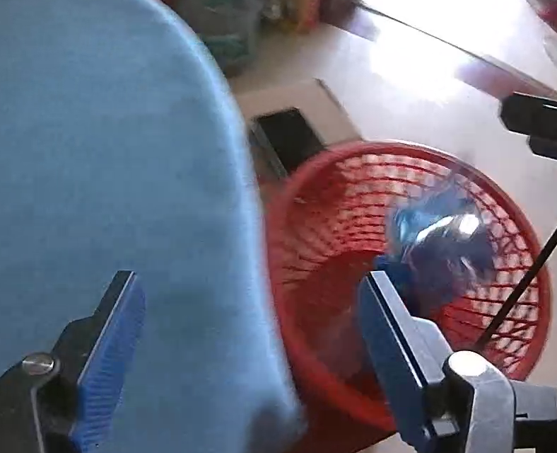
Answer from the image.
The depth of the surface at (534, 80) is 1.433 meters.
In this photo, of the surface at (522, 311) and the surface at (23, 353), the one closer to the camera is the surface at (23, 353).
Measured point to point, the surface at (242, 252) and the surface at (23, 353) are 0.140 meters apart.
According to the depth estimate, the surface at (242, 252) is 0.255 meters from the camera.
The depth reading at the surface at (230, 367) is 0.218 meters.
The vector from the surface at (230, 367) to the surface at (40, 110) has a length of 0.242 meters.
